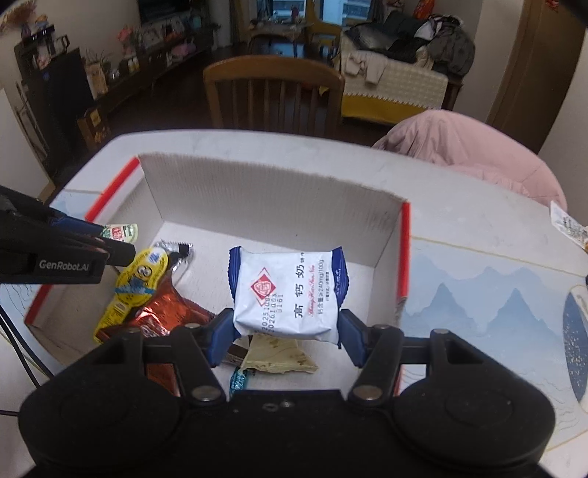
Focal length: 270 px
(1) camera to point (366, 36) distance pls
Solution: About 169cm from the camera.
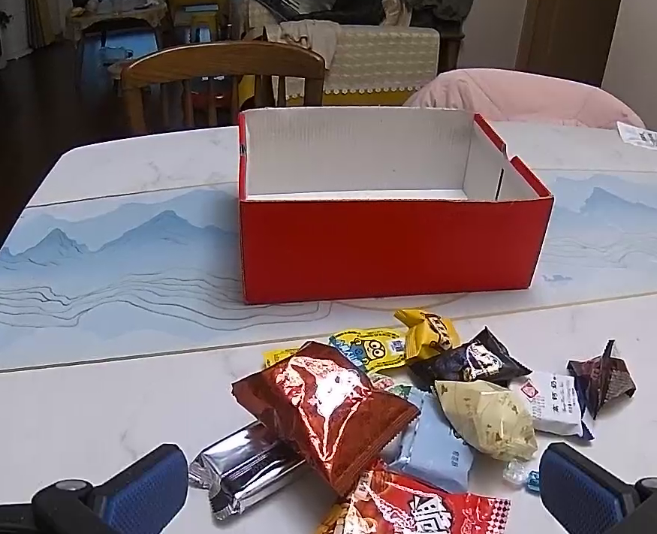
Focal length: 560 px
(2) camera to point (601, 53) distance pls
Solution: About 250cm from the camera.
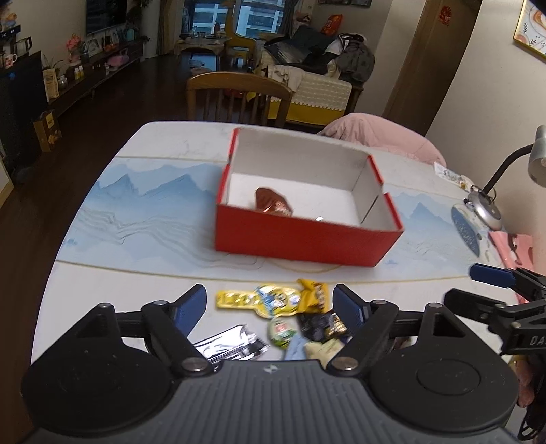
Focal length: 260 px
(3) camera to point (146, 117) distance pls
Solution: About 204cm from the camera.
